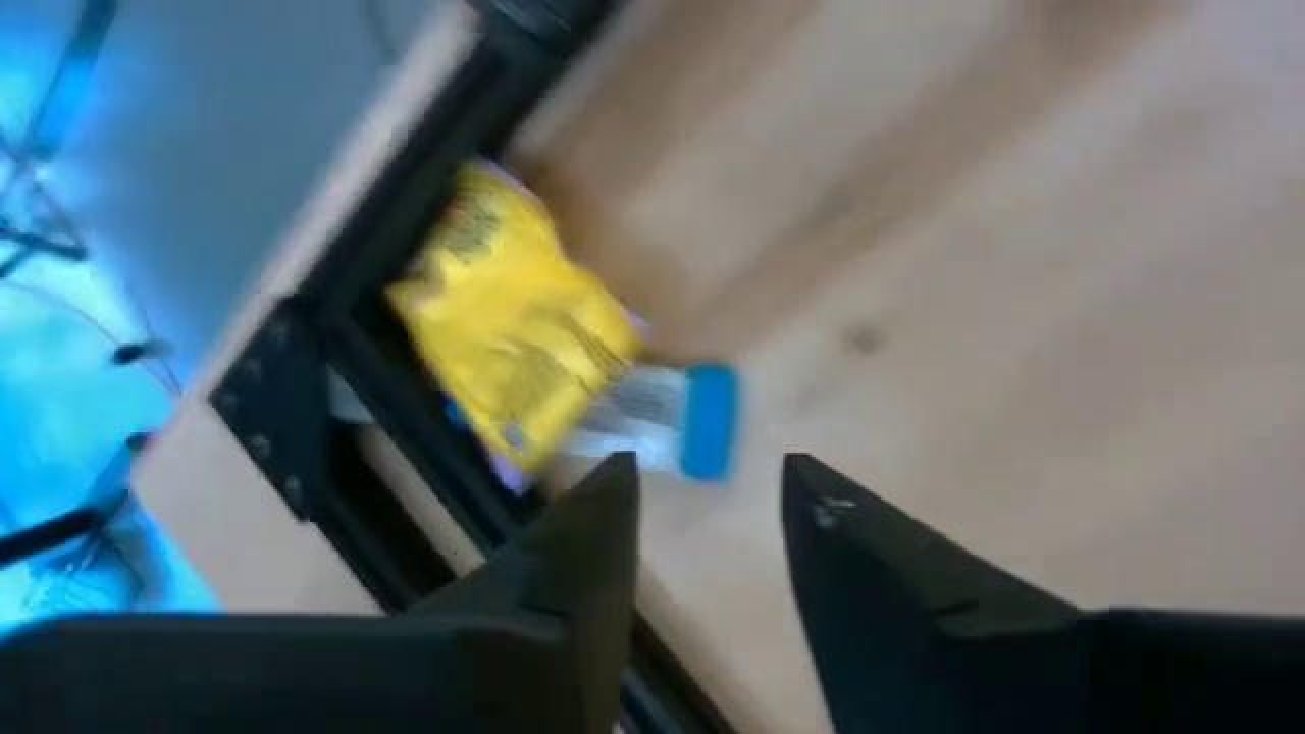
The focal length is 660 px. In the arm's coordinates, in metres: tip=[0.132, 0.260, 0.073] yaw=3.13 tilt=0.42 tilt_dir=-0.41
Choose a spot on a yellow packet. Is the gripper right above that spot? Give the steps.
Yellow packet: pixel (510, 335)
Going straight down, the gripper lands at: (807, 387)
Gap right in the image ≈ -0.083 m
Gap up in the image ≈ 0.013 m
Image right, in the arm's axes = (cos(yaw), sin(yaw)) = (cos(3.13), sin(3.13)) = (-1.000, 0.012)
Image up, in the arm's axes = (-sin(yaw), cos(yaw)) = (-0.012, -1.000)
Move = gap right × image right + gap up × image up = -0.083 × (-1.000, 0.012) + 0.013 × (-0.012, -1.000) = (0.083, -0.014) m
New position = tip + move = (0.132, 0.260) + (0.083, -0.014) = (0.215, 0.246) m
Distance to move = √(0.083² + (-0.014)²) = 0.084 m
Lined up (within 0.02 m)? 0.084 ≥ 0.02, so no
